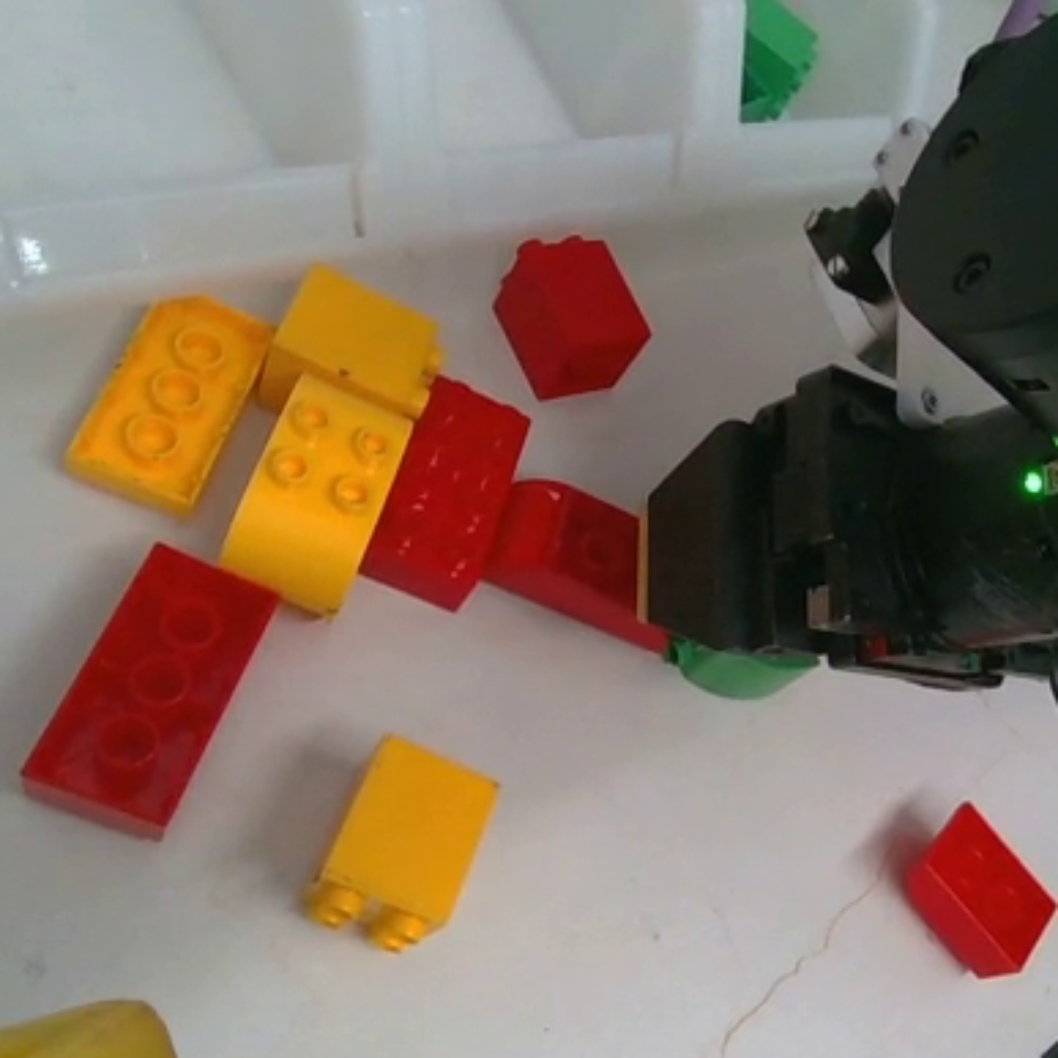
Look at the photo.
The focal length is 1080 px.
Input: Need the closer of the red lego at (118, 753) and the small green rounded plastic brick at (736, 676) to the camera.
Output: the red lego
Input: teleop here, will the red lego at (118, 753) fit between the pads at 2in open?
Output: yes
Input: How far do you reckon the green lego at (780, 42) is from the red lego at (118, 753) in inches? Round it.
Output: approx. 15in
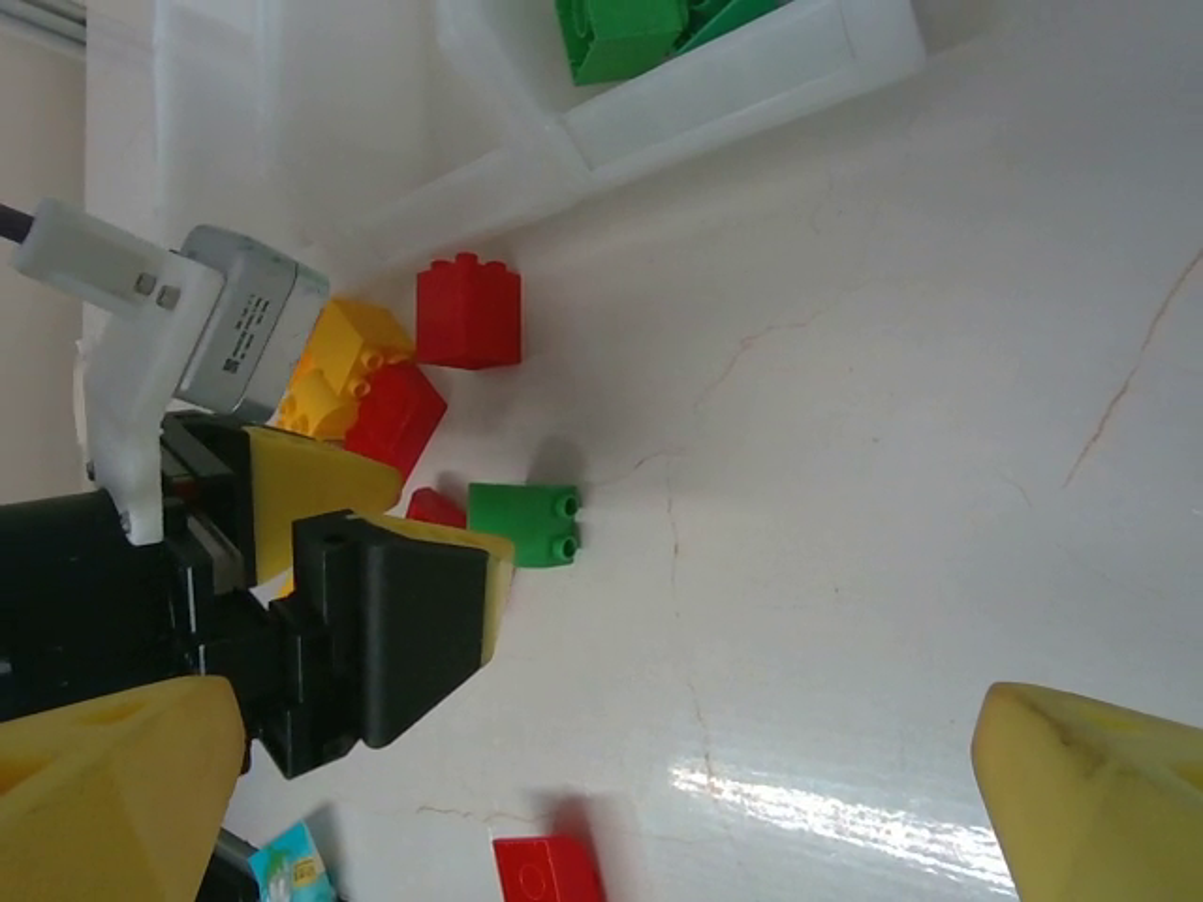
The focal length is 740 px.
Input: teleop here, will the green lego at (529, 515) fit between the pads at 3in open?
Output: yes
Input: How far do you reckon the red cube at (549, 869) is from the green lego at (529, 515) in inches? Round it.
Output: approx. 5in
